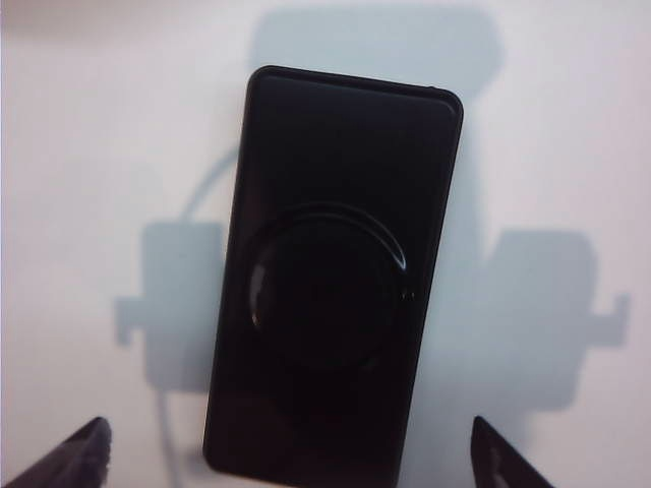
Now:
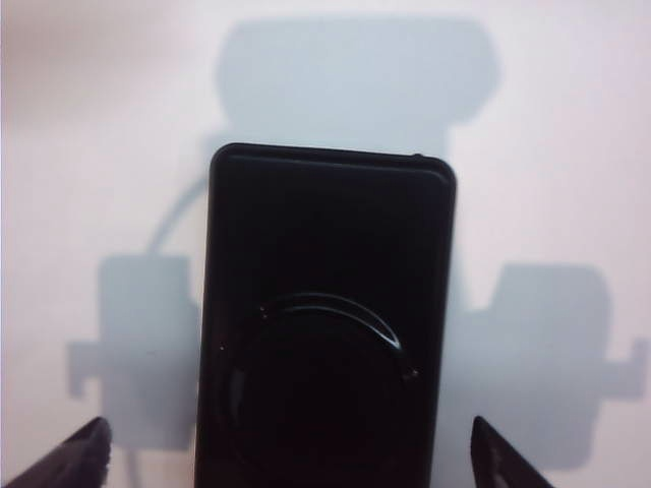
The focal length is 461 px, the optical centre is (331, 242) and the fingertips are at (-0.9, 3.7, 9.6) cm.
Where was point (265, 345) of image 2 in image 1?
[284, 246]
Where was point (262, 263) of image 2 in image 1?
[286, 174]
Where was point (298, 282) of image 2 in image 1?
[316, 192]
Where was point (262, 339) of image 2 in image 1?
[281, 241]
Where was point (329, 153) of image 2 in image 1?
[352, 79]
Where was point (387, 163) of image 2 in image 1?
[403, 91]
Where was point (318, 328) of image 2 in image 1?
[332, 235]
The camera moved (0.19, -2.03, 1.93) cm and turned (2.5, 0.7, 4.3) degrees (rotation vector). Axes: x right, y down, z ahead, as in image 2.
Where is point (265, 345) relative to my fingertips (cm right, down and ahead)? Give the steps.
Same point in image 1: (284, 246)
Lens distortion: small
Without the rotation = (284, 246) rotated by (-2.5, -0.7, -4.3) degrees = (279, 270)
Shift in y = 270 - 345 = -75 px
Pixels from centre = 270 - 242 = 28 px
Depth = (focal length · move down - pixels from centre · move ahead) / shift = (461 · (-2.03) - 28 · 1.93) / (-75) = (-935.83 - 54.04) / (-75) = -989.87 / (-75) = 13.2 cm
Right of the camera = (x - centre x) · depth / focal length = (265 - 331) · 13.2 / 461 = -1.9 cm
Down from the camera = (y - centre y) · depth / focal length = (345 - 242) · 13.2 / 461 = 2.9 cm
From the fingertips = (right, down, depth) - fingertips = (-1.9, 2.9, 13.2) - (-0.9, 3.7, 9.6) = (-1.0, -0.8, 3.6) cm
Would the fingertips close on that exact spot? no
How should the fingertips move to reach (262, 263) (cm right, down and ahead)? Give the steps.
Same point in image 1: (286, 174)
Lens distortion: small
Without the rotation = (286, 174) rotated by (-2.5, -0.7, -4.3) degrees = (276, 198)
Shift in y = 198 - 263 = -65 px
Pixels from centre = 198 - 242 = -44 px
Depth = (focal length · move down - pixels from centre · move ahead) / shift = (461 · (-2.03) - (-44) · 1.93) / (-65) = (-935.83 - (-84.92)) / (-65) = -850.91 / (-65) = 13.1 cm
Right of the camera = (x - centre x) · depth / focal length = (262 - 331) · 13.1 / 461 = -2.0 cm
Down from the camera = (y - centre y) · depth / focal length = (263 - 242) · 13.1 / 461 = 0.6 cm
From the fingertips = (right, down, depth) - fingertips = (-2.0, 0.6, 13.1) - (-0.9, 3.7, 9.6) = (-1.1, -3.1, 3.5) cm
Would the fingertips close on that exact spot? no
